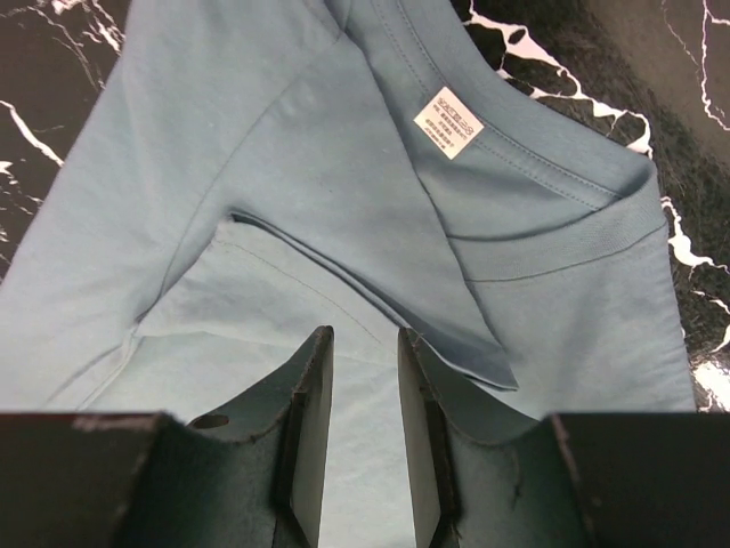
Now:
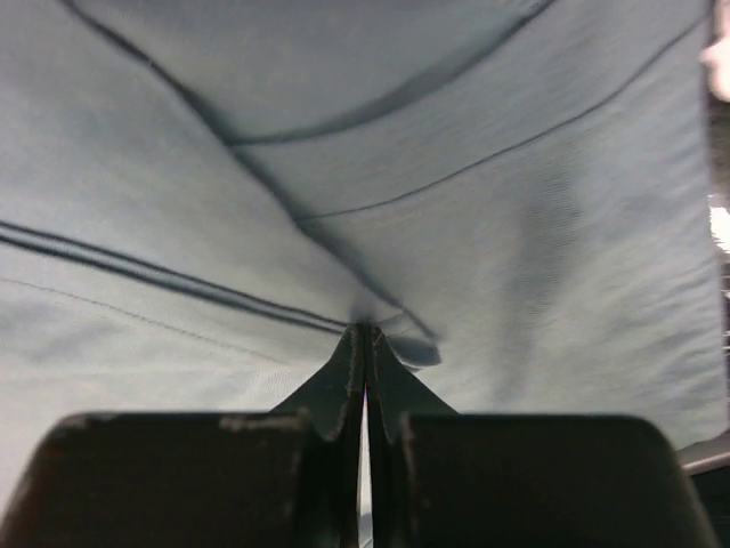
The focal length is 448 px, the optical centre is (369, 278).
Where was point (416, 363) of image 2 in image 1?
[503, 384]
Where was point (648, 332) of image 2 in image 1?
[646, 391]
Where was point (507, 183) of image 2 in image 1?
[574, 280]
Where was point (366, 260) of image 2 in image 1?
[492, 309]
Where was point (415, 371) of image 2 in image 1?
[497, 389]
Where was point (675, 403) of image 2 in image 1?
hidden
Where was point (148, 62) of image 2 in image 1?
[428, 196]
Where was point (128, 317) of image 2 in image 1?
[344, 318]
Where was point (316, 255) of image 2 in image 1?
[467, 300]
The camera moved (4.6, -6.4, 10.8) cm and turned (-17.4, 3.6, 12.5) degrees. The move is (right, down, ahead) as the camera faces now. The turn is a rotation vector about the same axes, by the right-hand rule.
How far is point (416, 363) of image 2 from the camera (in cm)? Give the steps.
Match in image 1: (503, 384)
Lens distortion: small
Without the rotation = (503, 384) rotated by (17.4, -3.6, -12.5) degrees = (476, 219)
Shift in y = 219 - 363 = -144 px
Pixels from centre = 219 - 278 = -59 px
Depth = (focal length * move down - pixels from centre * move ahead) / shift = (448 * (-6.4) - (-59) * 10.8) / (-144) = (-2867.2 - (-637.2)) / (-144) = -2230 / (-144) = 15.5 cm
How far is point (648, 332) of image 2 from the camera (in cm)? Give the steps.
Match in image 1: (646, 391)
Lens distortion: small
Without the rotation = (646, 391) rotated by (17.4, -3.6, -12.5) degrees = (609, 196)
Shift in y = 196 - 332 = -136 px
Pixels from centre = 196 - 278 = -82 px
Depth = (focal length * move down - pixels from centre * move ahead) / shift = (448 * (-6.4) - (-82) * 10.8) / (-136) = (-2867.2 - (-885.6)) / (-136) = -1981.6 / (-136) = 14.6 cm
